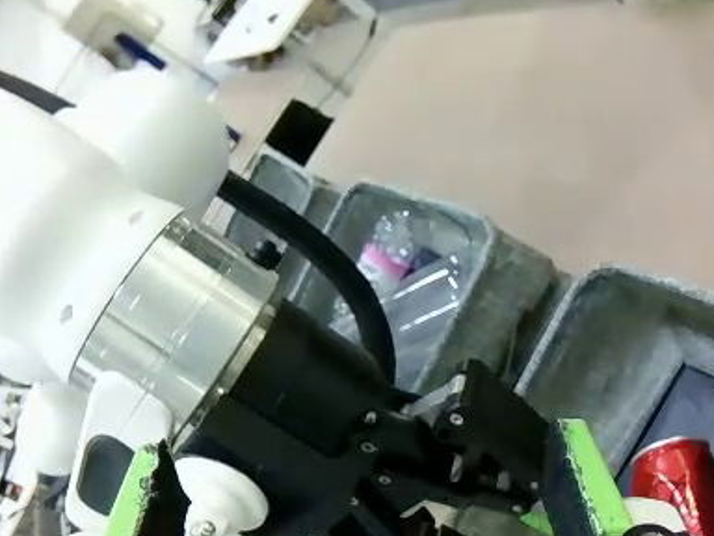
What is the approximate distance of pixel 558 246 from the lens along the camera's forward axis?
65.0cm

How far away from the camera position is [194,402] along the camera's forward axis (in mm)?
220

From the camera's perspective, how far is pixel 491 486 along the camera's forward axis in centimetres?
24.6

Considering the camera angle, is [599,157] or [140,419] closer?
[140,419]

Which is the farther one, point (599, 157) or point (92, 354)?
point (599, 157)

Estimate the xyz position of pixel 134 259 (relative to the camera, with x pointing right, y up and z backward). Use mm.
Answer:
(-74, 3, -217)

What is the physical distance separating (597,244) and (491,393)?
1.339 feet

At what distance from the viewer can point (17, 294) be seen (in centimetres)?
21.3

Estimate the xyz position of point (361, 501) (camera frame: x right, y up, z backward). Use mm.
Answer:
(2, -85, -239)

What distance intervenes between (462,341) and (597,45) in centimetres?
43.6

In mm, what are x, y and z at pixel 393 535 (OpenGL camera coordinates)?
(15, -105, -253)

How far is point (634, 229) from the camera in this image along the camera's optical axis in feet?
1.854

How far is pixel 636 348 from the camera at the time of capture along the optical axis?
1.393 ft

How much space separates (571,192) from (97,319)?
55.7 cm

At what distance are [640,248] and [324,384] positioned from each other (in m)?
0.410

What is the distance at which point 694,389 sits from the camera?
0.405 metres

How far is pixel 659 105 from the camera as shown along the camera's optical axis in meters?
0.595

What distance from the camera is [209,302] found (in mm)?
221

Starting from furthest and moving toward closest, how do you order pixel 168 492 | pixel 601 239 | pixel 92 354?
pixel 601 239
pixel 92 354
pixel 168 492

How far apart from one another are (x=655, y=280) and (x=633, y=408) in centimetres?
11.6

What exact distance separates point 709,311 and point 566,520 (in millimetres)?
267

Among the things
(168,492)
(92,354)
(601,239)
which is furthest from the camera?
(601,239)

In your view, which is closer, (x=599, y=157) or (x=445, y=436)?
(x=445, y=436)
